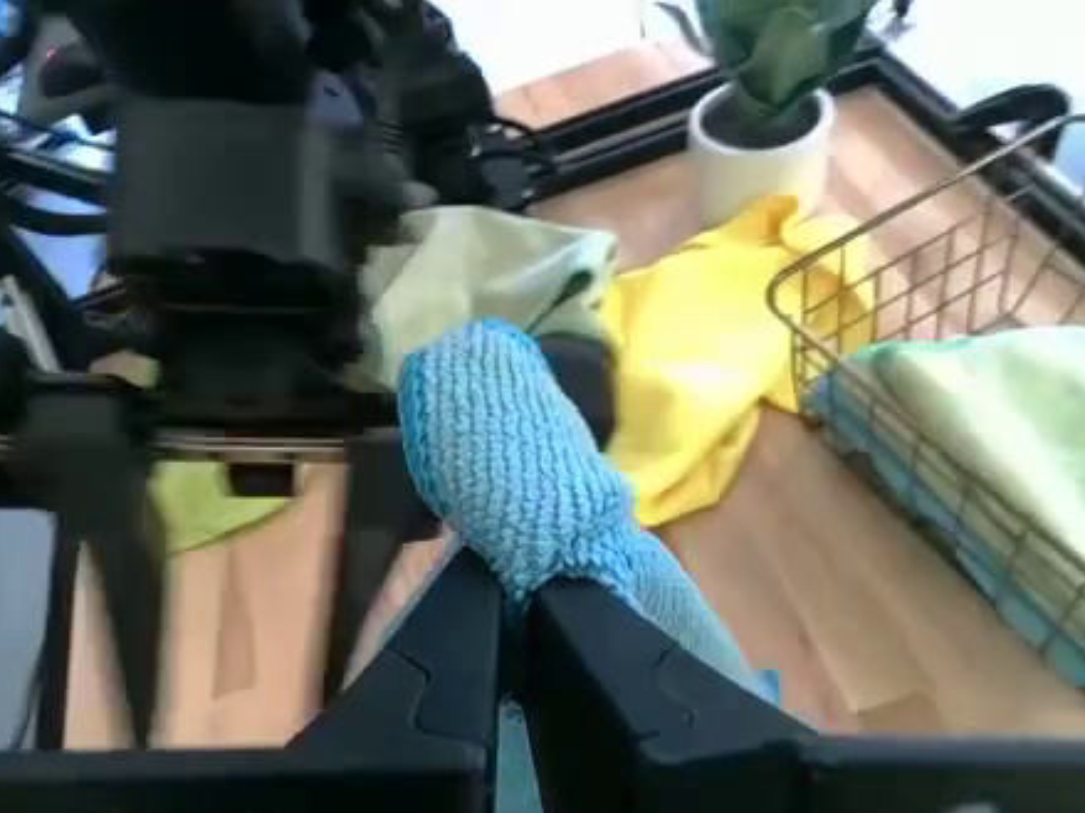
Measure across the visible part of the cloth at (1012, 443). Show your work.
Real size ≈ 15.7 cm
Edges: (1012, 332), (1012, 623)
Size in pixels = 623 - 332 = 291 px
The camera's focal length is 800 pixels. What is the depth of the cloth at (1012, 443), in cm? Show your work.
Distance = focal length · real size / size in pixels = 800 · 15.7 / 291 = 43.2 cm
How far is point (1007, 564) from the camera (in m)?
0.39
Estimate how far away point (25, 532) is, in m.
1.81
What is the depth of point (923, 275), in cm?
55.6
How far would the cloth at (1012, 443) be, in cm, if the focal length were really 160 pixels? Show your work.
Distance = focal length · real size / size in pixels = 160 · 15.7 / 291 = 8.6 cm
